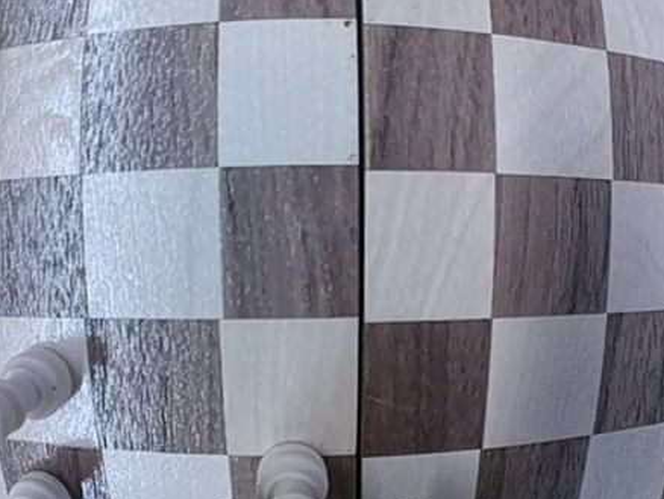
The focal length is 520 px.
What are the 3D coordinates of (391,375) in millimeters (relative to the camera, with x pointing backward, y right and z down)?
(-106, 13, 26)

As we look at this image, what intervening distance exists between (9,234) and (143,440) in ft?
0.179

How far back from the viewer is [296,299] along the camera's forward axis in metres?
0.104

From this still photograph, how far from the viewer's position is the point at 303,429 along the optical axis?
0.106 m

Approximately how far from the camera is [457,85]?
10.3 cm

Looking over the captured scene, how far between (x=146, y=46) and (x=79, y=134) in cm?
2.3

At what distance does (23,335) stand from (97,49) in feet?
0.214

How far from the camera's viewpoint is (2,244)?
0.100 meters

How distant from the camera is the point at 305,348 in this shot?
0.344 feet

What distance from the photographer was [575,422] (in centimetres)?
11.0

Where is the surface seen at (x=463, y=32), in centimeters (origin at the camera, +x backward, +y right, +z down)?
(-10.2, 2.8, -4.6)

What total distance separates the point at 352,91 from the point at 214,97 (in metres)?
0.028

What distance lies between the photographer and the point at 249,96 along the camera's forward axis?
0.100m

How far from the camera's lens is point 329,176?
0.336 ft

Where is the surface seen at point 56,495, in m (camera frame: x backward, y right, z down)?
(-0.100, -0.064, 0.057)

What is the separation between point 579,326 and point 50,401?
0.117 m

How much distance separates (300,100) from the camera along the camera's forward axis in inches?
3.98
